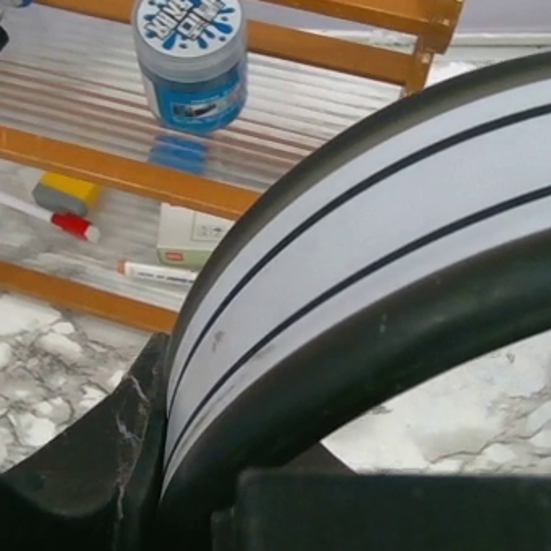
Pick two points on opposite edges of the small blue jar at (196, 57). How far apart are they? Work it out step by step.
Real size: about 6.0 cm
Endpoints: (137, 59), (244, 56)
Apparent size = sqrt((244 - 137)^2 + (59 - 56)^2) = 107 px
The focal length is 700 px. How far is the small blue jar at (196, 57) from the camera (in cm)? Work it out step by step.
Depth = focal length * real size / apparent size = 700 * 6.0 / 107 = 39.3 cm
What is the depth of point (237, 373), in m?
0.081
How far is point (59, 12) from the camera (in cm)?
48.4
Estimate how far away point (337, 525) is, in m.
0.032
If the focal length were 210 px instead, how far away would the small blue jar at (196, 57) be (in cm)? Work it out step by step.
Depth = focal length * real size / apparent size = 210 * 6.0 / 107 = 11.8 cm
